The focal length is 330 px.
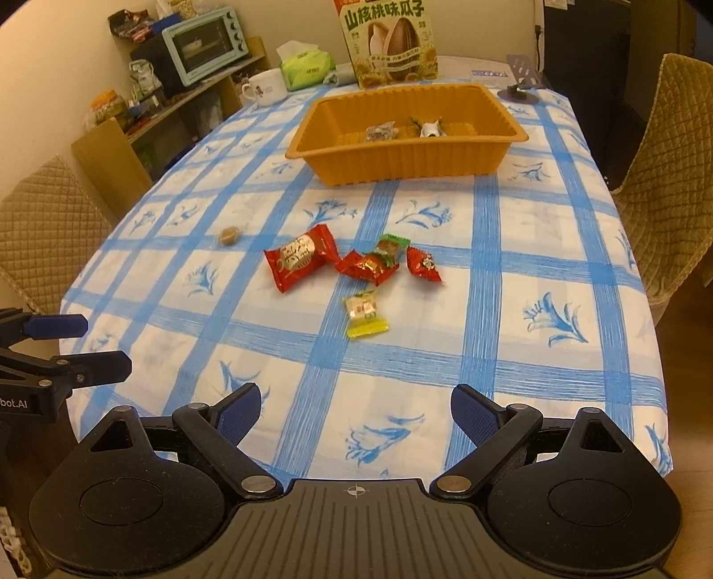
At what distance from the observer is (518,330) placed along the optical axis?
241 mm

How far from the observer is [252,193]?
1.427 feet

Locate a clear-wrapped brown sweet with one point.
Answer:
(229,235)

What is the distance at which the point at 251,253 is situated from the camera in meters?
0.355

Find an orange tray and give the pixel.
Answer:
(445, 161)

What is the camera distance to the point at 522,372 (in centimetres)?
22.0

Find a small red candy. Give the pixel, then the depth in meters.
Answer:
[367,266], 0.281 meters

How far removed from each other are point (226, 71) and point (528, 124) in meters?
1.289

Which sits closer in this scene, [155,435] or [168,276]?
[155,435]

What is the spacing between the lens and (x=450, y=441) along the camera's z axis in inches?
8.03

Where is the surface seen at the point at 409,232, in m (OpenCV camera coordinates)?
(0.054, -0.076, 0.325)

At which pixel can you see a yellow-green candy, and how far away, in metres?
[364, 314], 0.263 metres

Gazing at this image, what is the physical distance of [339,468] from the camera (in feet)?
0.682

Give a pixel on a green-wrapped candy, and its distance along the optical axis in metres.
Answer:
(391, 246), 0.298 metres

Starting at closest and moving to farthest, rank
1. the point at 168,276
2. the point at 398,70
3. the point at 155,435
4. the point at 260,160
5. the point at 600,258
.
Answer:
the point at 155,435 → the point at 600,258 → the point at 168,276 → the point at 260,160 → the point at 398,70

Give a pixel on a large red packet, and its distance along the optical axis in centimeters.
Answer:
(301, 257), 29.7 centimeters

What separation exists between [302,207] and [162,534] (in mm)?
381

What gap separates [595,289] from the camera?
244 millimetres

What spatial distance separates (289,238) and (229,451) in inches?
12.23

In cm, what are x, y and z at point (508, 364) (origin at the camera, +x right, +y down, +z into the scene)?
(11.3, 4.2, 22.6)

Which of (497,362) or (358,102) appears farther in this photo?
(358,102)

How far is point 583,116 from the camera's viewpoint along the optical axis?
0.762 metres

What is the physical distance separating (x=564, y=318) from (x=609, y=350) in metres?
0.049
